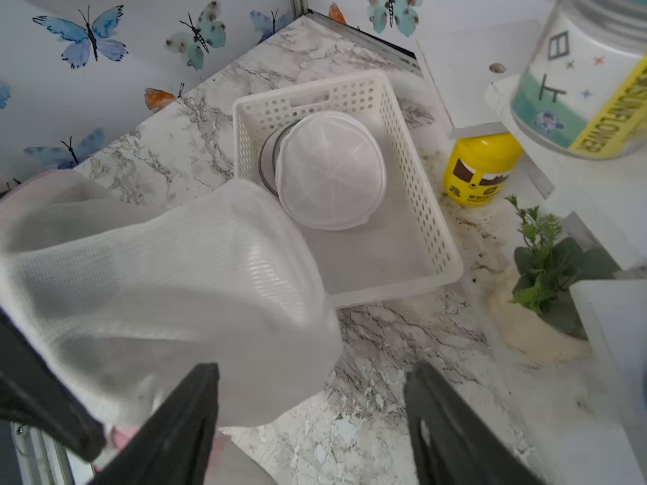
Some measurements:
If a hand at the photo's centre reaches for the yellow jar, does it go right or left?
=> Right.
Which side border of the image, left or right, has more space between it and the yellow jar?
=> Left.
